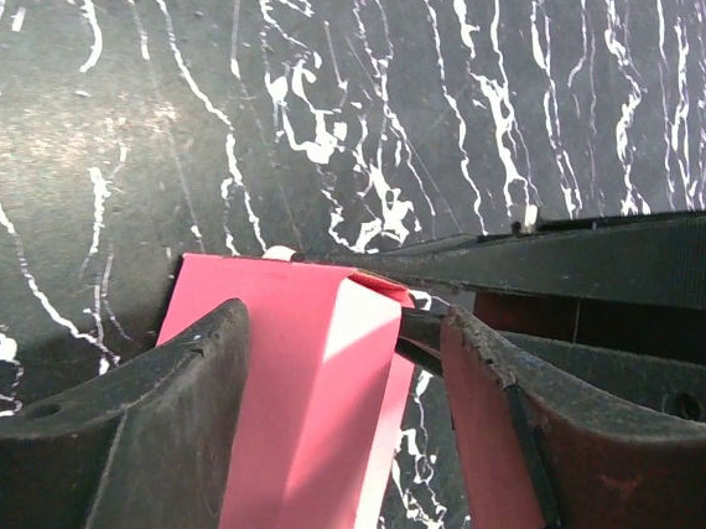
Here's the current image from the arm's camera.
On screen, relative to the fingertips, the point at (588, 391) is lower.
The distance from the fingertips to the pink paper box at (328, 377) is 0.021 m.
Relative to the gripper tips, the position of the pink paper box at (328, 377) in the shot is lower.
